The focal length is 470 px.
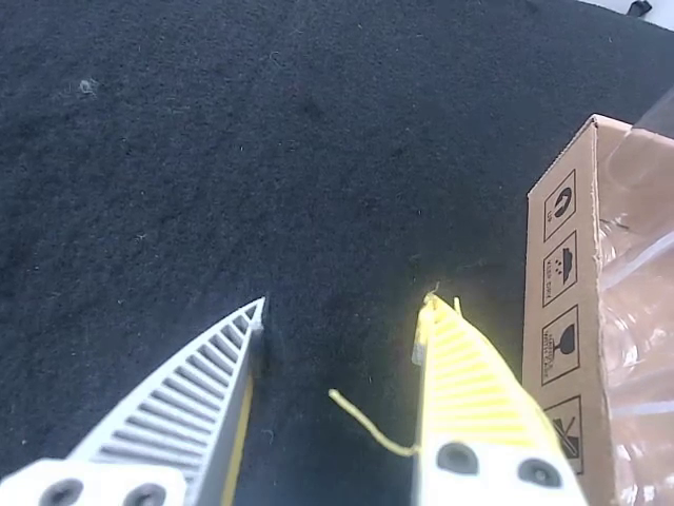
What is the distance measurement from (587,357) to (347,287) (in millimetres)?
80

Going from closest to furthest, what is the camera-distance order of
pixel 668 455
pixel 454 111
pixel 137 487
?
pixel 137 487
pixel 668 455
pixel 454 111

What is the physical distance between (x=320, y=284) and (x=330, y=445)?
0.183 feet

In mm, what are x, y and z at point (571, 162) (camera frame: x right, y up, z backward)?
(86, 33, -174)

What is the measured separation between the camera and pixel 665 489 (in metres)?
0.147

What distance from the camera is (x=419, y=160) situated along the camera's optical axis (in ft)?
0.705

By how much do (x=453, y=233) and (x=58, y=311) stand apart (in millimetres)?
147

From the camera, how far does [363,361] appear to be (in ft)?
0.522

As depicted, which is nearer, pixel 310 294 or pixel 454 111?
pixel 310 294

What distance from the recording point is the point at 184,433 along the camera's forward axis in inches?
3.43

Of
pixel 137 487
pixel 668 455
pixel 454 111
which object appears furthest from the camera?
pixel 454 111

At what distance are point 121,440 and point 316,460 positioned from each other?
73 mm

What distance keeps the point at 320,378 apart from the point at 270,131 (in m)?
0.118

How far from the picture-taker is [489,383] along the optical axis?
0.100 meters

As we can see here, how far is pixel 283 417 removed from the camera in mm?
149

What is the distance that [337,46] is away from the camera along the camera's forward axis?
0.260 metres

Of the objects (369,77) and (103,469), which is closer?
(103,469)

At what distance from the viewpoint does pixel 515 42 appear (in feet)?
0.916

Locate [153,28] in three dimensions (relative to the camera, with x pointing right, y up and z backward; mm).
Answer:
(-96, 119, -253)

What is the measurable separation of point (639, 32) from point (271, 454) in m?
0.331

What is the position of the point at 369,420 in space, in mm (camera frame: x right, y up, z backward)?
(11, -52, -149)

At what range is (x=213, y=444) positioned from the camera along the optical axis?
0.283 feet
